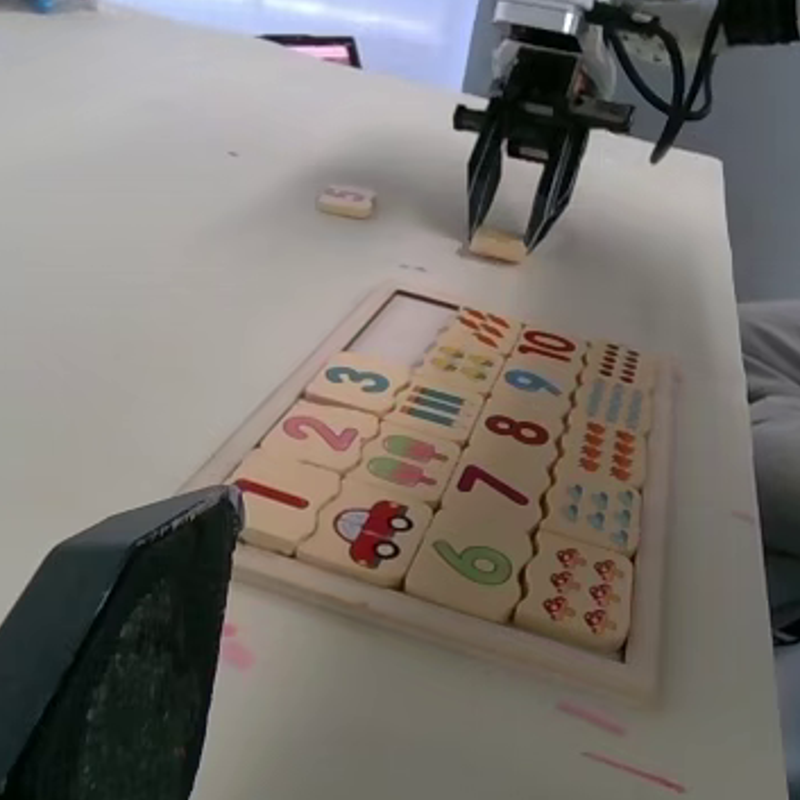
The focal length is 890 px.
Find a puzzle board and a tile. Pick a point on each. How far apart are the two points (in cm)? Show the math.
Puzzle board: at (452, 481), depth ~ 26.0 cm
Tile: at (472, 560), depth ~ 23.1 cm
Difference in the image plane ~ 1.9 cm
Depth difference = 26.0 - 23.1 = 2.9 cm
Distance = sqrt(difference in the image plane**2 + depth difference**2) = sqrt(1.9**2 + 2.9**2) = 3.5 cm
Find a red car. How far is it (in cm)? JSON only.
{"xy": [372, 531], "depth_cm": 23.3}
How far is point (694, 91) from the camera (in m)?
0.494
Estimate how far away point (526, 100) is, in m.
0.464
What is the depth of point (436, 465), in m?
0.266
